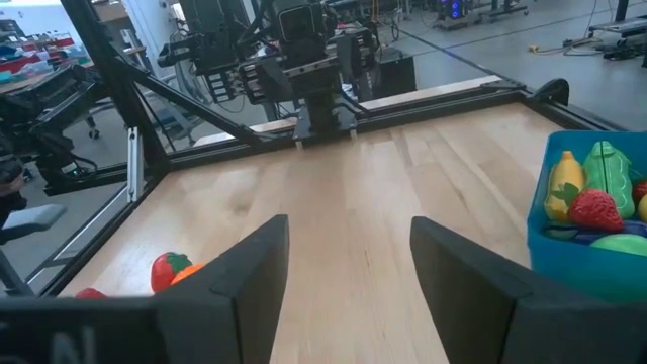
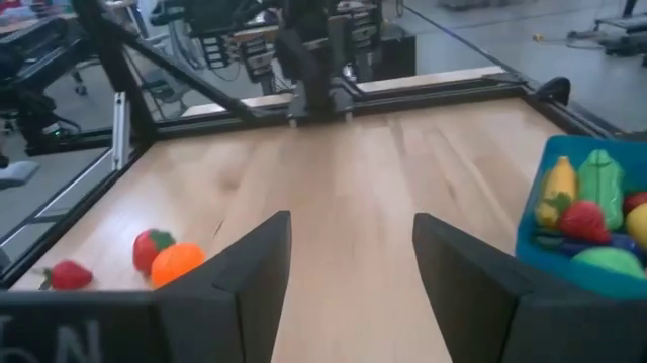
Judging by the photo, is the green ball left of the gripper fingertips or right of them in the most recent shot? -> right
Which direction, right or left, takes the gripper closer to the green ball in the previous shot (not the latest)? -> right
